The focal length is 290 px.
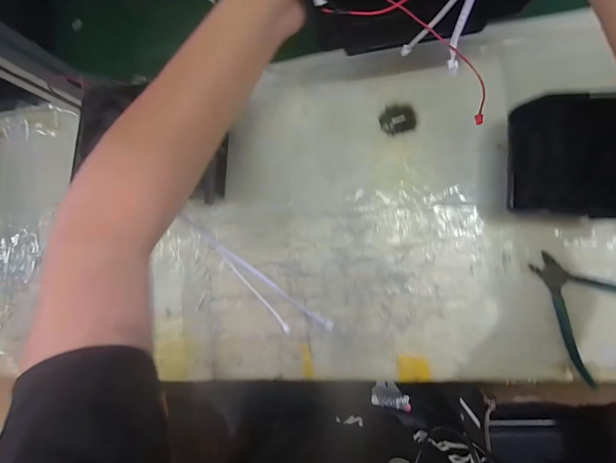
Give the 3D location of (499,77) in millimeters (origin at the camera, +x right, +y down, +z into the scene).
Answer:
(231, -186, 347)

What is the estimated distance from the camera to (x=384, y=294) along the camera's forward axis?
36.0cm

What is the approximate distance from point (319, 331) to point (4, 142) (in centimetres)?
56.8

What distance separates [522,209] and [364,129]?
0.658 feet

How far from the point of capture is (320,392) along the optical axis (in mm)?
381

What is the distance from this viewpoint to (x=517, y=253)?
33.7 cm

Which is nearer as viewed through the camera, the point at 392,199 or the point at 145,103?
the point at 145,103

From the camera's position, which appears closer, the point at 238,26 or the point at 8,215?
the point at 238,26

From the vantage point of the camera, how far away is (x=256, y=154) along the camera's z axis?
38.5 cm

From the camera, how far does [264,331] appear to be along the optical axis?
1.260 ft

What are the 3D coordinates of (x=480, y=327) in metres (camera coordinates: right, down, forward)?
(0.203, 0.113, 0.340)

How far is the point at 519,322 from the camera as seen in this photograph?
334mm

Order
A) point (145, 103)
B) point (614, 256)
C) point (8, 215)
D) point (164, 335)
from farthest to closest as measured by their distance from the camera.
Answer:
point (8, 215)
point (164, 335)
point (614, 256)
point (145, 103)

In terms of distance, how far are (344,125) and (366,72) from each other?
69mm

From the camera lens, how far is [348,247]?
369 millimetres

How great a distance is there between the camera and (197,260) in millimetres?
402

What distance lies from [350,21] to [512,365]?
1.474 feet

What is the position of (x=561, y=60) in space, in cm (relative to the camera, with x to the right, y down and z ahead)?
(29.5, -19.9, 33.5)

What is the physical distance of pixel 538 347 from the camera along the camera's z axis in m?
0.329

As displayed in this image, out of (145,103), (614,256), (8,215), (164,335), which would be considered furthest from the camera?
(8,215)

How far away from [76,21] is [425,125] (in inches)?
22.86

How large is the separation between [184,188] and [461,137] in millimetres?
321
